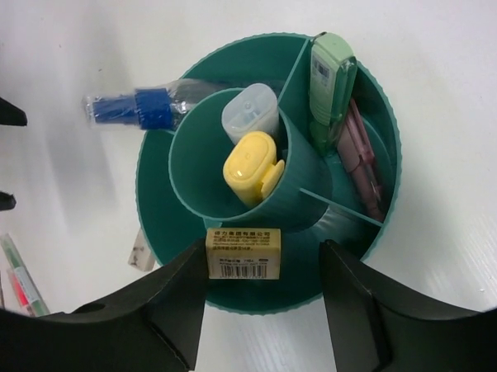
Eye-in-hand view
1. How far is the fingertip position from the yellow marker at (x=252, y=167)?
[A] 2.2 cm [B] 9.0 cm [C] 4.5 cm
[C] 4.5 cm
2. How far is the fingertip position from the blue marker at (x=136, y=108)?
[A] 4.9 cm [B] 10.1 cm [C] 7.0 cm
[B] 10.1 cm
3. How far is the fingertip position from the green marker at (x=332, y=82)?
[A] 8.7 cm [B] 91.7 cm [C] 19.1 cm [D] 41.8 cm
[A] 8.7 cm
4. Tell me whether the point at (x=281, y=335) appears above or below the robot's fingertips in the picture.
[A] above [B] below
[B] below
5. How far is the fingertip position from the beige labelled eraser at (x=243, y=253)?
1.5 cm
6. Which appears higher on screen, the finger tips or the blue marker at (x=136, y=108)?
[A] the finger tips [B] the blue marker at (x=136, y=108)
[B] the blue marker at (x=136, y=108)
